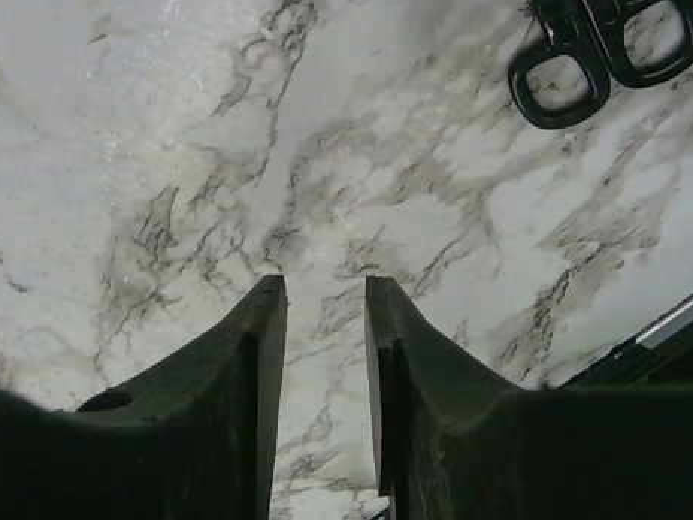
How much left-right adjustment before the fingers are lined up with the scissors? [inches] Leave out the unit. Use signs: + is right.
3
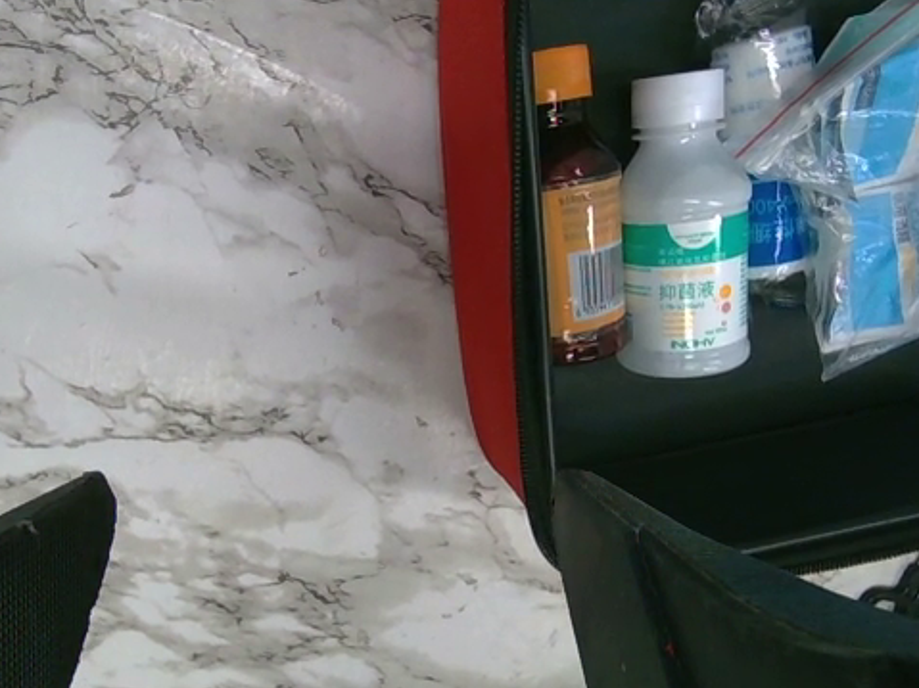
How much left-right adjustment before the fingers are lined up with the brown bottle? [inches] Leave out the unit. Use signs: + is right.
3
